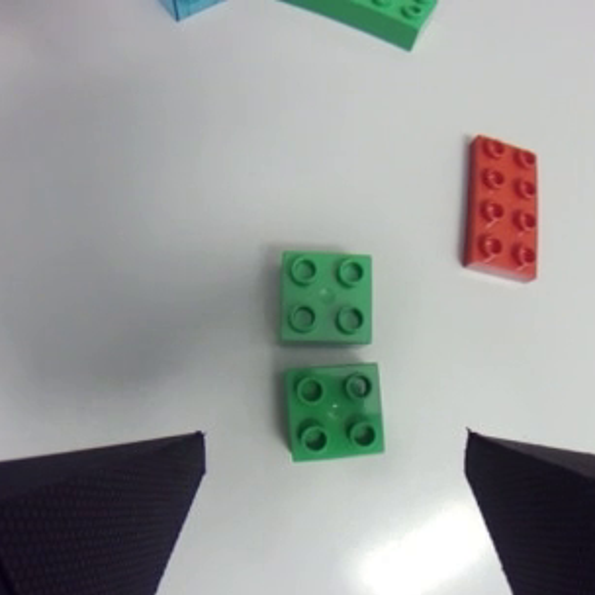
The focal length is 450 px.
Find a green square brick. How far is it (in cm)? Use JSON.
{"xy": [329, 392], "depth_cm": 14.6}
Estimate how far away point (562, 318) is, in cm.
18.4
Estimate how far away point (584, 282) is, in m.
0.189
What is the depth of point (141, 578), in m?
0.072
